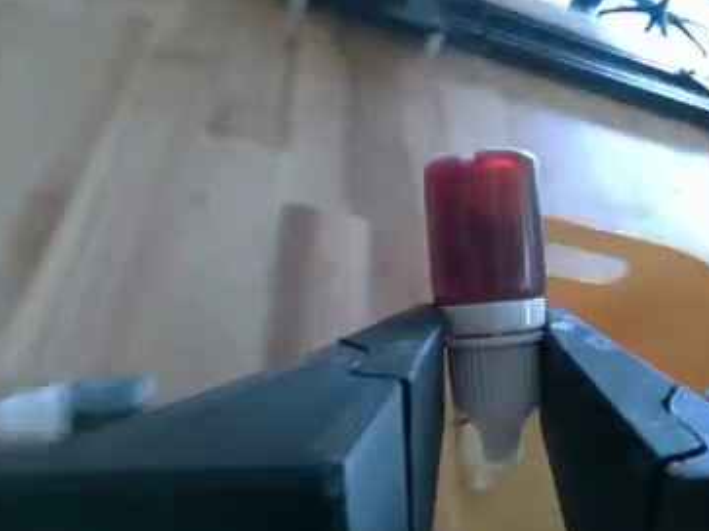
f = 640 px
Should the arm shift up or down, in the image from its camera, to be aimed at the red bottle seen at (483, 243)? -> up
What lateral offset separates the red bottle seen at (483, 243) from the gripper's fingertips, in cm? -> left: 0.3 cm
